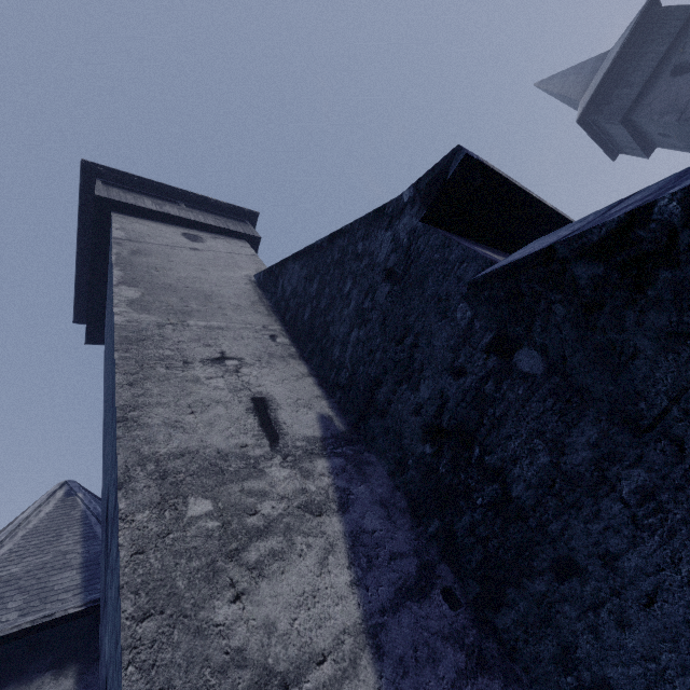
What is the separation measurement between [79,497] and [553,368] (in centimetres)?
997

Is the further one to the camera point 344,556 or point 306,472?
point 306,472

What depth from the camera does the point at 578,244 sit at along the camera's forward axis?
1.72 metres

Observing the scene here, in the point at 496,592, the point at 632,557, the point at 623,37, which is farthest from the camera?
the point at 623,37

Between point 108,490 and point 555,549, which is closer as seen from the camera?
point 555,549

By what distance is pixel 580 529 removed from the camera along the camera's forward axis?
2246mm

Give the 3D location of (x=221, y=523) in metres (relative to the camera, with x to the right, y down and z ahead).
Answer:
(-0.95, 1.38, 2.67)

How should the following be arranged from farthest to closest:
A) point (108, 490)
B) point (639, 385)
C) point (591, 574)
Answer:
point (108, 490), point (591, 574), point (639, 385)

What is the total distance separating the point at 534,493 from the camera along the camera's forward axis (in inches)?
98.0

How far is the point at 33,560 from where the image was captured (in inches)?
232

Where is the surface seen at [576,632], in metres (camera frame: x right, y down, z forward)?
(1.51, 1.88, 2.25)

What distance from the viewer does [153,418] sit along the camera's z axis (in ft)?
10.8

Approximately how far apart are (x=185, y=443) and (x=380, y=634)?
218 cm

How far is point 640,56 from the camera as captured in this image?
13297mm

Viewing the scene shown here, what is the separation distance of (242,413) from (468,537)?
8.15ft

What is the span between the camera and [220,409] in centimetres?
370

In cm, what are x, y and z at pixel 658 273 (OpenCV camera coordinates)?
(133, -30, 147)

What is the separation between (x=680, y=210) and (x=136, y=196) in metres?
9.97

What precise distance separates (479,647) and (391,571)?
774 millimetres

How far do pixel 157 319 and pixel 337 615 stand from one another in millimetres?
4064

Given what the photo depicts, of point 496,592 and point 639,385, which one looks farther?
point 496,592

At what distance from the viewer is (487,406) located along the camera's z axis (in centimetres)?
280

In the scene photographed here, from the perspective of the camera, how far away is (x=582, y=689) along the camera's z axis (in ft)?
7.27
